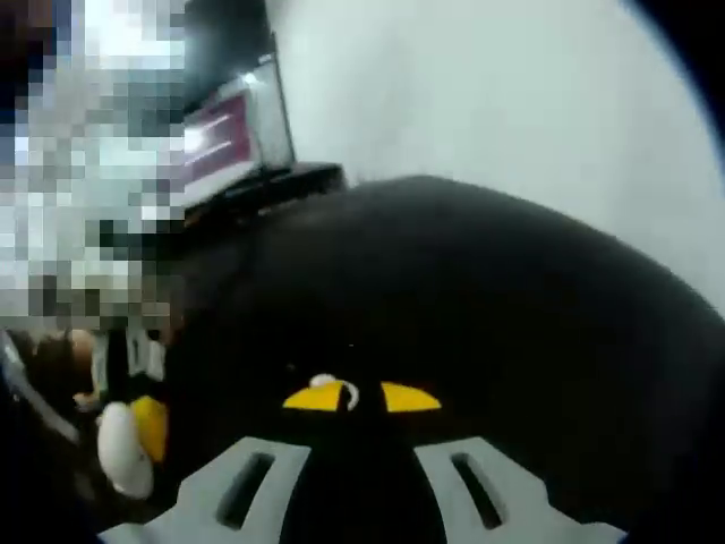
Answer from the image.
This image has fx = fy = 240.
Estimate the distance that separates the point at [333, 194] and the point at [369, 210]. (in metres)

About 0.204 metres.

I need to know which is nearer the camera, the point at [333, 194] or the point at [385, 321].

The point at [385, 321].

how far the point at [186, 297] from the point at [264, 280]
(in metres)

About 0.130 metres.

From this vantage point, how far off is the point at [369, 210], in metres?

About 0.438 metres.

how far the point at [385, 321] from the point at [411, 440]
(in metres)

About 0.127 metres.

